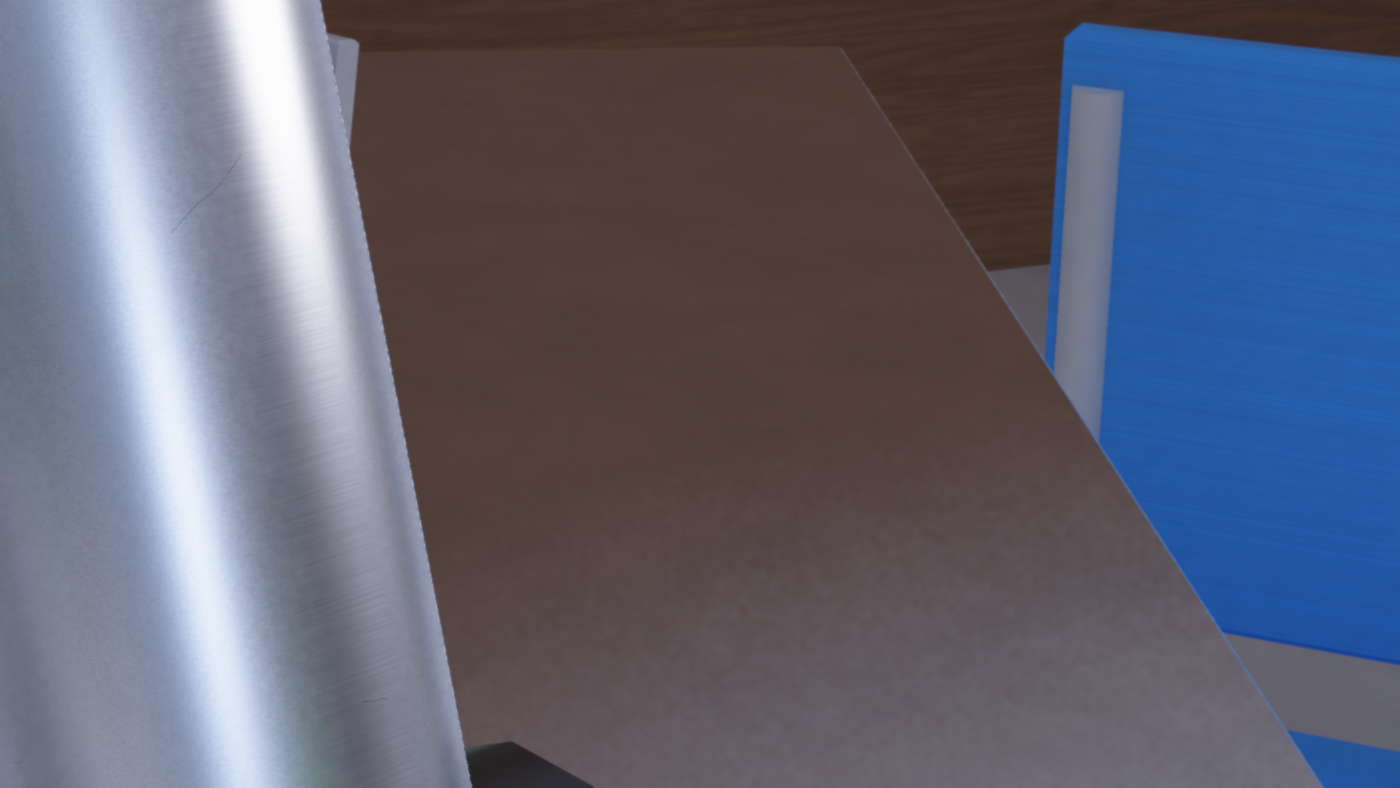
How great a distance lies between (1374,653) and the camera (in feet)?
5.230

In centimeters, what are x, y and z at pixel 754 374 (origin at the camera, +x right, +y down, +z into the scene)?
(2.2, -0.8, 119.0)

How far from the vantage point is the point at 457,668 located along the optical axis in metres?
0.934

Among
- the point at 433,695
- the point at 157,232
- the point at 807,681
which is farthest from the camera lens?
the point at 807,681

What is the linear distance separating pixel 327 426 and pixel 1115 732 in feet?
1.650

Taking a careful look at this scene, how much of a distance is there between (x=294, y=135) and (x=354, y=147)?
1.059 meters

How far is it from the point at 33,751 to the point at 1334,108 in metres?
1.160

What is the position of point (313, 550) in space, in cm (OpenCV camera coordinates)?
(-5.8, 2.4, 44.1)

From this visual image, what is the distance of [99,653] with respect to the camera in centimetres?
43.5

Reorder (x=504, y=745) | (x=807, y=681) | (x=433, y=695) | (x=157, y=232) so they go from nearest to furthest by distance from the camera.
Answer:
(x=157, y=232)
(x=433, y=695)
(x=504, y=745)
(x=807, y=681)

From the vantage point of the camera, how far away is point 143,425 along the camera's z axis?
0.429 meters

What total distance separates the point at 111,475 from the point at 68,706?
0.037m

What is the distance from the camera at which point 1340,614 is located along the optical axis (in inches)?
62.77

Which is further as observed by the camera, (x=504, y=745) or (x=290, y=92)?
(x=504, y=745)

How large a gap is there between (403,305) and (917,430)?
253mm

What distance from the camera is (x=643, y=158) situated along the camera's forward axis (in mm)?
1479

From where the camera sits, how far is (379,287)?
128.4 cm

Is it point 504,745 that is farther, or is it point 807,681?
point 807,681

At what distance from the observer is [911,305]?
1274 millimetres

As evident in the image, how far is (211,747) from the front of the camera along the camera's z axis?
0.436m

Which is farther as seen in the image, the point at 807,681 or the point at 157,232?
the point at 807,681

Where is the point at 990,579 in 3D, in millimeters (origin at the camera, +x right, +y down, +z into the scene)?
(100, 64, 1005)

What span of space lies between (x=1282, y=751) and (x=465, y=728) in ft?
0.818
